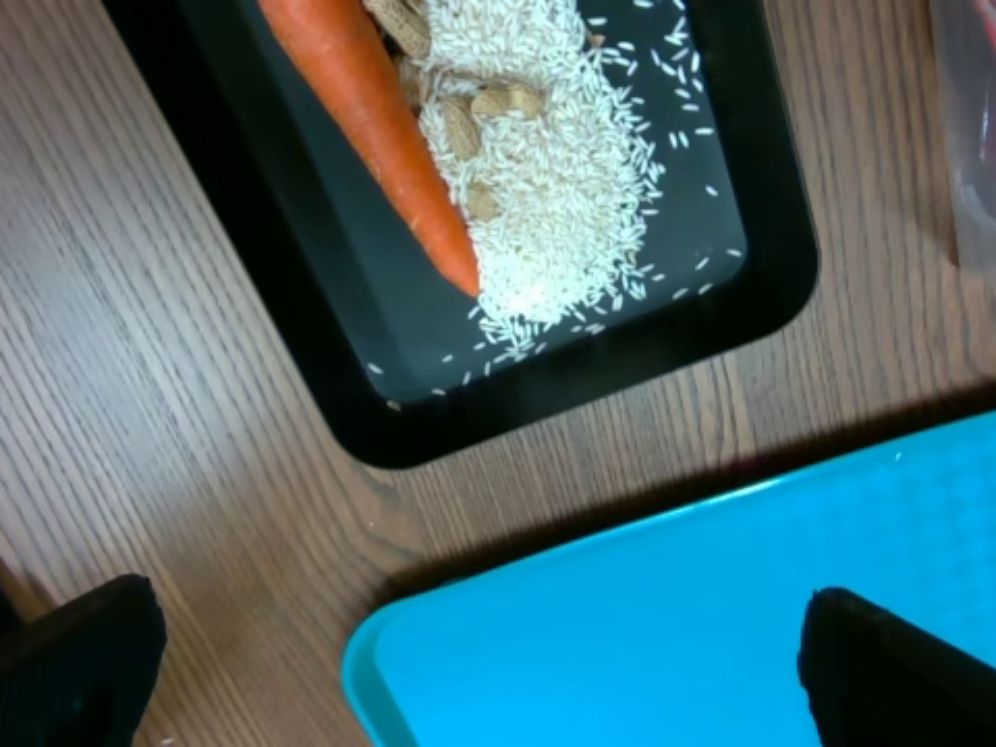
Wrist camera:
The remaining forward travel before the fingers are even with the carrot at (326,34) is 6.7in.
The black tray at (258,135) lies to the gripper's left.
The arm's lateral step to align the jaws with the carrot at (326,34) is 2.0in left.
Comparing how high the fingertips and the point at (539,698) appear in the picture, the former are higher.
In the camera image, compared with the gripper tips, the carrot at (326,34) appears higher.
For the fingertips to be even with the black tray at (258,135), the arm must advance 7.7in.
